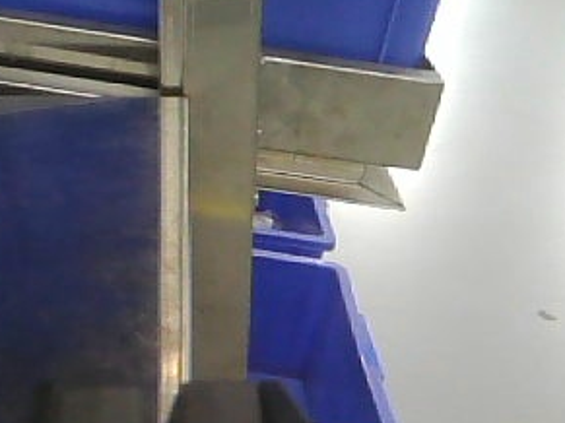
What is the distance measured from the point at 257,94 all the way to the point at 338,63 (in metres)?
0.084

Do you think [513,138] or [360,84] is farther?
[513,138]

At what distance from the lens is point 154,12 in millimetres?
624

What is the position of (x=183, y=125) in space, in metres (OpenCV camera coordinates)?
(-0.059, -0.052, 0.574)

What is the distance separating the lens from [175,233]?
0.452 meters

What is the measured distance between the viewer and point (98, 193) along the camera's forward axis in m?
0.483

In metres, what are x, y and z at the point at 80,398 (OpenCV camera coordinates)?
(-0.023, 0.021, 0.108)

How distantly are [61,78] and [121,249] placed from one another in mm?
211

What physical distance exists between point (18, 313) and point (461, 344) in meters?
1.745

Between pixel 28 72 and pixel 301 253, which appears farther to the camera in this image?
pixel 301 253

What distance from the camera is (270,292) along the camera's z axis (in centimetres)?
139.5

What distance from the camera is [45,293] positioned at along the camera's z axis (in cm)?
39.2

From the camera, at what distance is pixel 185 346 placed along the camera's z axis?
14.94 inches

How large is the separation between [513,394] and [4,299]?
1.635 meters

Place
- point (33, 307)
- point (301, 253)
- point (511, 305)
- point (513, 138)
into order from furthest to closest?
point (513, 138), point (511, 305), point (301, 253), point (33, 307)

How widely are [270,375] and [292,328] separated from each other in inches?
3.74

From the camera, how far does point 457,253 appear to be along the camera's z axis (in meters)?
2.446

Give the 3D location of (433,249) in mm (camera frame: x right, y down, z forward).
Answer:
(371, 94, 2461)

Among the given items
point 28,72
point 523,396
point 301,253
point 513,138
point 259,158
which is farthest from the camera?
point 513,138

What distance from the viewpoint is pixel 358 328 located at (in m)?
1.280

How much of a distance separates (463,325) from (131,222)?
5.709 feet

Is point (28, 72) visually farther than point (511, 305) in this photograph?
No

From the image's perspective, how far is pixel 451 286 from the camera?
2.284m
